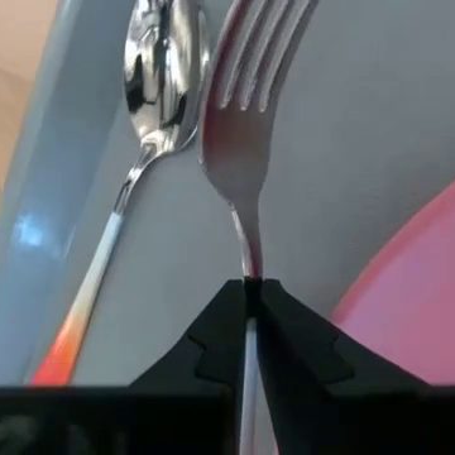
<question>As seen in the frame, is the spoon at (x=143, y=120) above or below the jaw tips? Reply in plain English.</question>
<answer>In the frame, the spoon at (x=143, y=120) is above the jaw tips.</answer>
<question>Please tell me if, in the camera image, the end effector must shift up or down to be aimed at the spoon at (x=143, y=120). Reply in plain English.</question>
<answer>To face the spoon at (x=143, y=120) head-on, the arm should shift in its camera frame up.</answer>
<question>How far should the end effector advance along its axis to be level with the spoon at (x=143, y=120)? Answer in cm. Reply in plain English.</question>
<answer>The approach-axis offset between the TCP and the spoon at (x=143, y=120) is 5.0 centimetres.</answer>
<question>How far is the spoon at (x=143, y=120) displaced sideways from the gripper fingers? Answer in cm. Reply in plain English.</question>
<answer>The left/right displacement of the spoon at (x=143, y=120) relative to the tool tip is 3.6 centimetres to the left.</answer>
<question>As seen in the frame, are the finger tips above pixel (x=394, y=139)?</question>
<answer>No.</answer>
